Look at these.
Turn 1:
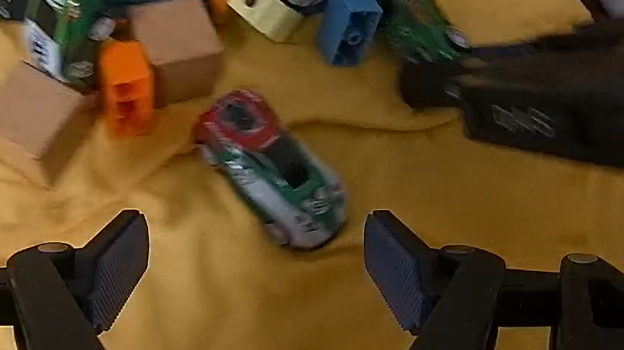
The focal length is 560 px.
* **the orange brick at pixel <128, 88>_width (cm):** 2.0
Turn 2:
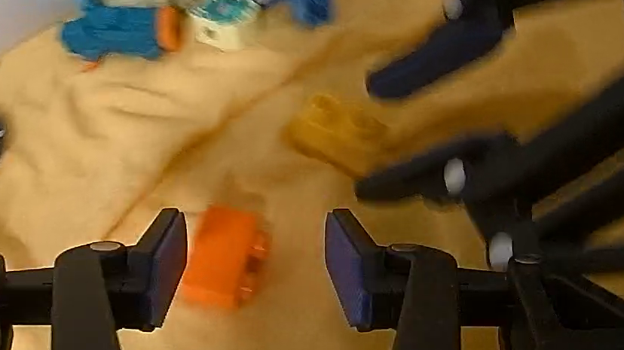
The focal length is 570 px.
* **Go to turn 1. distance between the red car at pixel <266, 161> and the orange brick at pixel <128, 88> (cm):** 5.4
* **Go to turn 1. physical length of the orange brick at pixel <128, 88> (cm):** 3.6
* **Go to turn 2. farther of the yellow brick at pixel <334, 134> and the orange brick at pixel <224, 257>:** yellow brick
